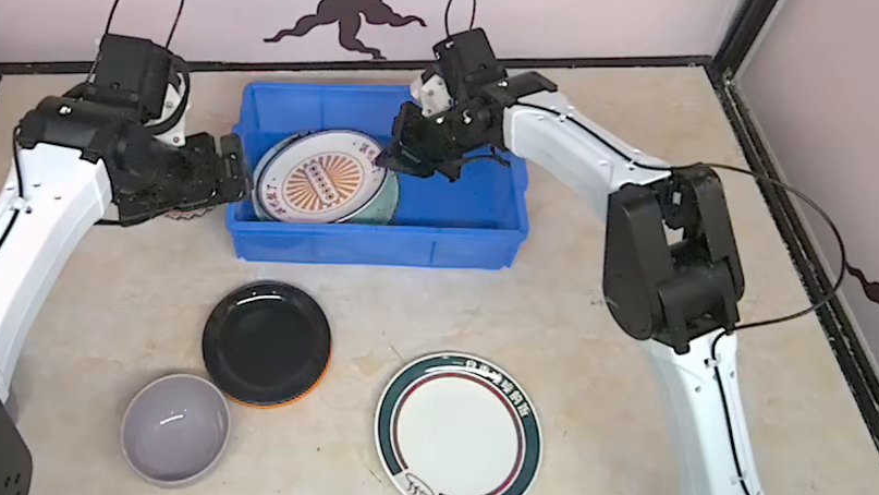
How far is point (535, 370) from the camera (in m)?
0.923
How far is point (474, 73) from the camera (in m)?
0.861
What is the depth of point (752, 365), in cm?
92.2
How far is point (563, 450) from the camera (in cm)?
86.9
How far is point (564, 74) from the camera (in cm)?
123.8
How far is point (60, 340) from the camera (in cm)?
94.7
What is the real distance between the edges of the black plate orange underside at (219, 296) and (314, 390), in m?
0.156
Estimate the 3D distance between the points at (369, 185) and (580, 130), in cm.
34.7
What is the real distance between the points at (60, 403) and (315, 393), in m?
0.295
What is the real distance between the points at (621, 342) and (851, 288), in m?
0.336
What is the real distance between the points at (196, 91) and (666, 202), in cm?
74.0
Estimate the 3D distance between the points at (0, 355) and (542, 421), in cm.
61.9
